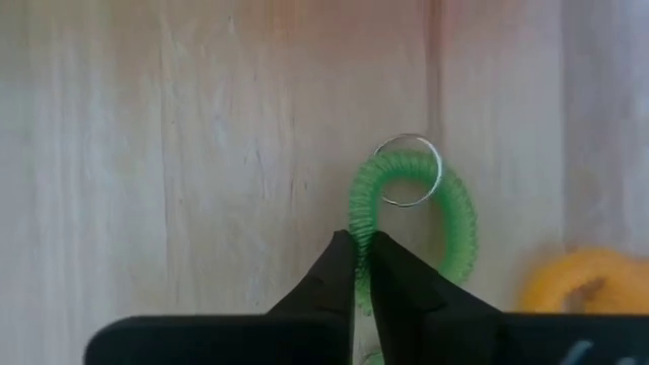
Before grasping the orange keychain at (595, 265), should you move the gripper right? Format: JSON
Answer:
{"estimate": true}
